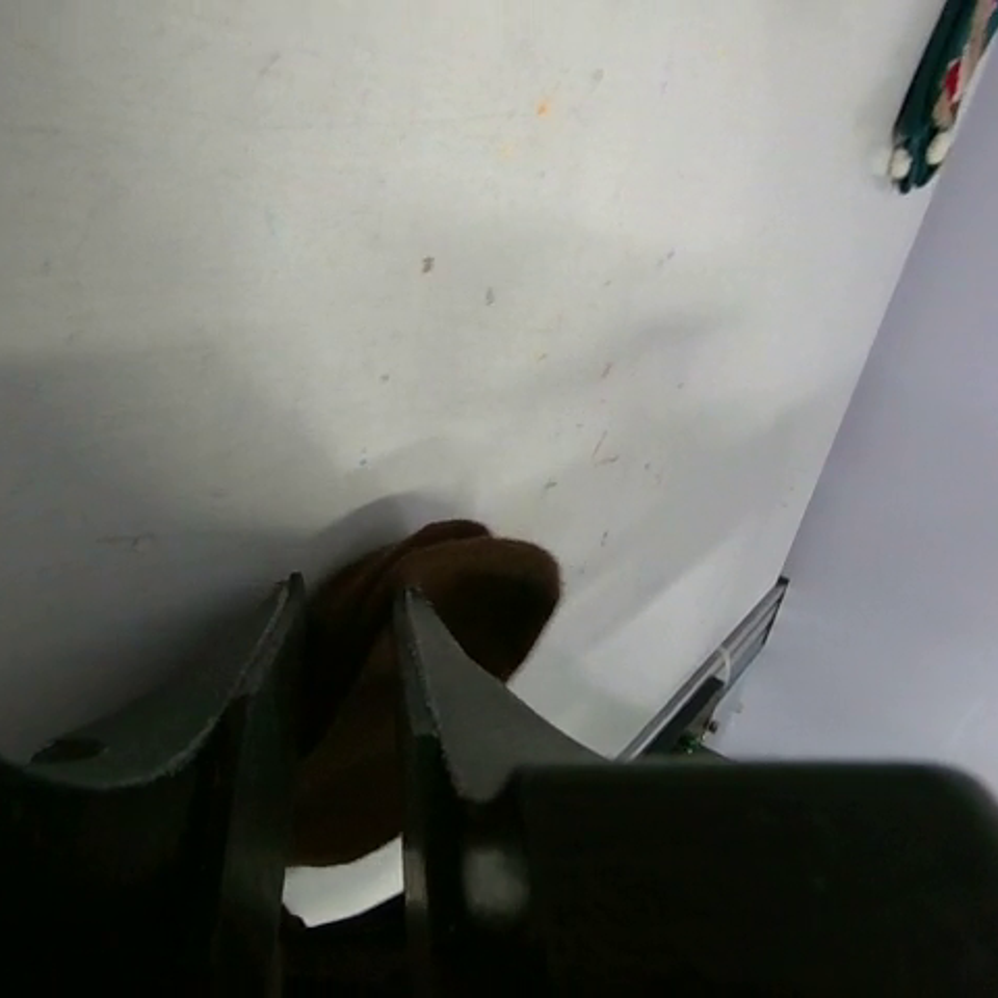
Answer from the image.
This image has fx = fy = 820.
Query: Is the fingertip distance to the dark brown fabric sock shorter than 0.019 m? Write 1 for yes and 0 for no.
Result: 0
